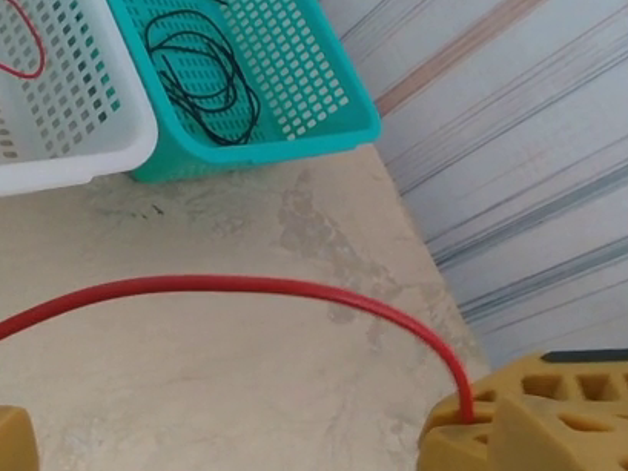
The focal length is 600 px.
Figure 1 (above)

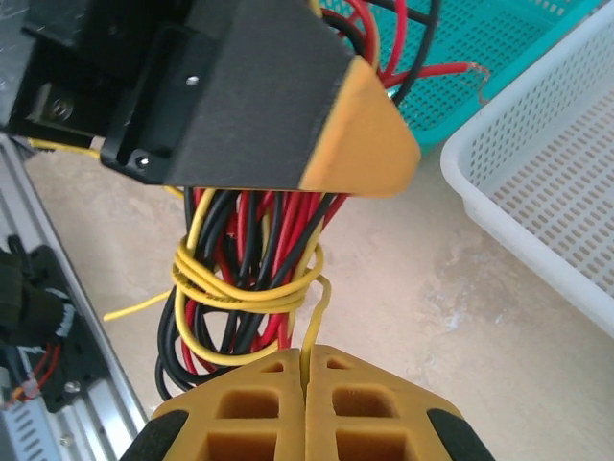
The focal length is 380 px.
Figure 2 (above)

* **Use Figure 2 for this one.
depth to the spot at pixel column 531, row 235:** 28.9 centimetres
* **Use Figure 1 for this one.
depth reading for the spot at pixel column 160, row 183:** 50.2 centimetres
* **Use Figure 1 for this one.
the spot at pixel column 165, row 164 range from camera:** 43.8 centimetres
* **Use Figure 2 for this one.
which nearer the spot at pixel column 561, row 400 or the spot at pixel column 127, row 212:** The spot at pixel column 561, row 400
